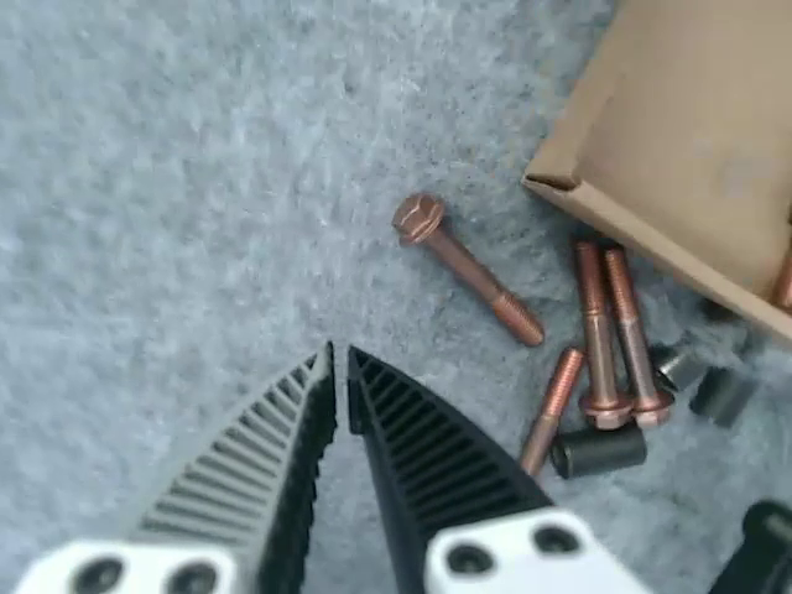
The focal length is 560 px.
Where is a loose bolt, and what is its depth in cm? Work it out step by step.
Position in the image: (468, 267)
Edges: (404, 199), (516, 338)
Size in the image = sqrt((516 - 404)^2 + (338 - 199)^2) = 179 px
Physical size ≈ 6.4 cm
Distance from the camera = focal length * physical size / size in the image = 560 * 6.4 / 179 = 20.0 cm
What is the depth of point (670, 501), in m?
0.226
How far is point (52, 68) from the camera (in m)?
0.170
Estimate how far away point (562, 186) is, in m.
0.172
